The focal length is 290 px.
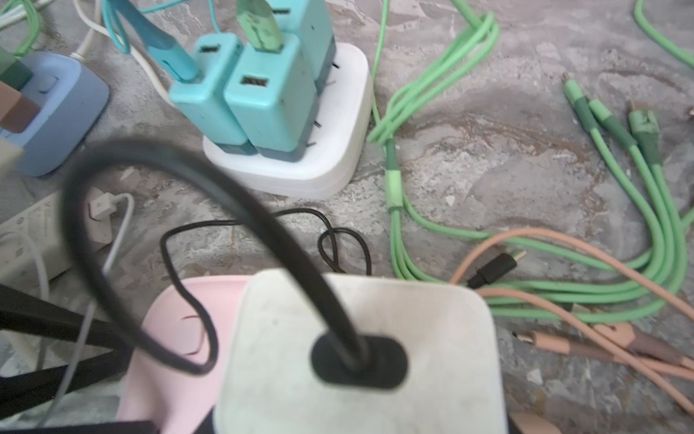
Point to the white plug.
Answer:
(293,389)

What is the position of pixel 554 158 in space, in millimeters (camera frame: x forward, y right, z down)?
(162, 118, -32)

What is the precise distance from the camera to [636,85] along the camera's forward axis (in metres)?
0.167

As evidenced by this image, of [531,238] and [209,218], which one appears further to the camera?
[209,218]

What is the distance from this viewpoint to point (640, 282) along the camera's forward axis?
124 millimetres

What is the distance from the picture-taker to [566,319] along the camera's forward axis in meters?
0.123

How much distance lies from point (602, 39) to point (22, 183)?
0.454m

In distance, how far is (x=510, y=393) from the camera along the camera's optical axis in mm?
133

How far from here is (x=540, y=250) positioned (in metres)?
0.149

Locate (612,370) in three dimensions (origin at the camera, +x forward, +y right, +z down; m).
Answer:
(0.129, 0.115, 0.062)

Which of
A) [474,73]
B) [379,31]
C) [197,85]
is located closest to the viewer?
[197,85]

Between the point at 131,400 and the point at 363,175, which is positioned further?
the point at 363,175

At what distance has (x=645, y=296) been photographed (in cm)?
13.5

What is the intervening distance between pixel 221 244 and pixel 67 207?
141 mm

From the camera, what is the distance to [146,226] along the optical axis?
20.0cm

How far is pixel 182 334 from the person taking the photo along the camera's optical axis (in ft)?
0.458

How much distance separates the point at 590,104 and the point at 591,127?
13 millimetres

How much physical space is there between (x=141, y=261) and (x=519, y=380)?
22.6 centimetres
